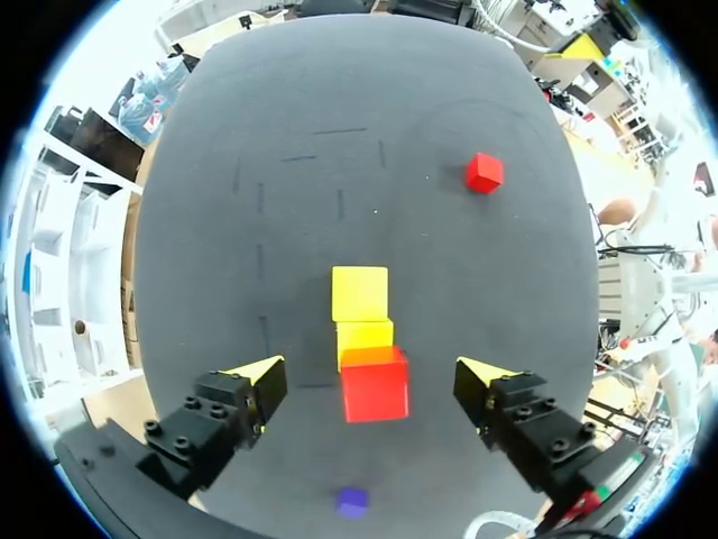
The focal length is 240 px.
How much distance separates the camera from the spot at pixel (362, 361)? Roughly is fine.

~10 cm.

the depth at the spot at pixel (318, 322)? Roughly is fine.

~21 cm.

How distant is the spot at pixel (567, 309) from the spot at pixel (568, 265)? Roughly is fine.

~6 cm.

Depth of the spot at pixel (192, 280) from the viewer? Roughly is fine.

~21 cm.

Has the spot at pixel (568, 265) got more than 10 cm of space between it and the camera? Reply YES or NO.

YES.

I want to know how far the spot at pixel (362, 361) is from the spot at pixel (434, 282). Roughly is fine.

~14 cm.

What's the z-distance of the spot at pixel (352, 78) from the camera? Roughly is fine.

~24 cm.

What distance is there between the spot at pixel (318, 322) and the spot at pixel (352, 78)? Roughly is fine.

~31 cm.

